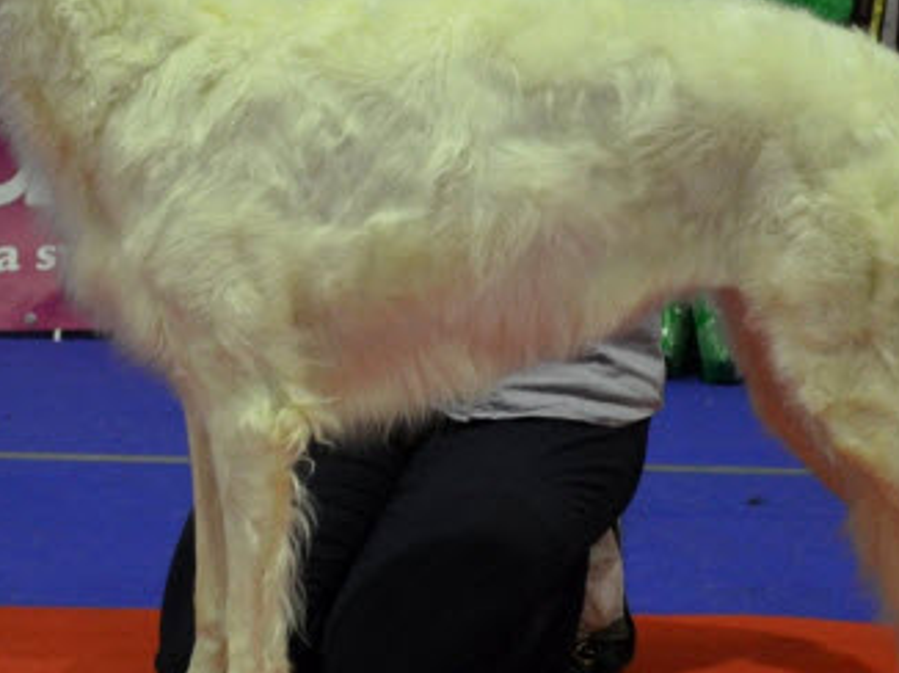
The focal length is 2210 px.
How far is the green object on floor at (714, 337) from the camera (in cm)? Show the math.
Edge pixels: (696, 302), (722, 384)
True size ≈ 26.2 cm
Apparent size = sqrt((722 - 696)^2 + (384 - 302)^2) = 86 px
Depth = focal length * true size / apparent size = 2210 * 26.2 / 86 = 673.3 cm
